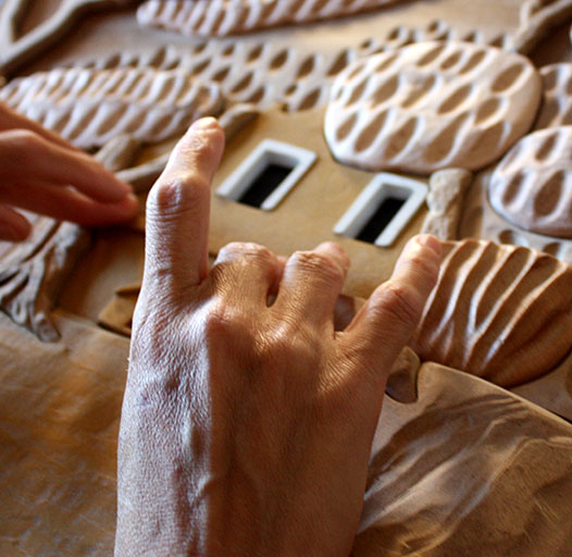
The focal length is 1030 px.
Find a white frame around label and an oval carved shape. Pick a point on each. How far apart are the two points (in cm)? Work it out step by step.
White frame around label: pixel (259, 165), depth ≈ 39.6 cm
Oval carved shape: pixel (435, 106), depth ≈ 37.0 cm
Gap across the image ≈ 6.7 cm
Depth gap = 39.6 - 37.0 = 2.6 cm
Straight-line distance = √(gap across the image² + depth gap²) = √(6.7² + 2.6²) = 7.2 cm
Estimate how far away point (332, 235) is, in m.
0.361
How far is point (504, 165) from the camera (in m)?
0.351
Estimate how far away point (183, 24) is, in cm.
45.9
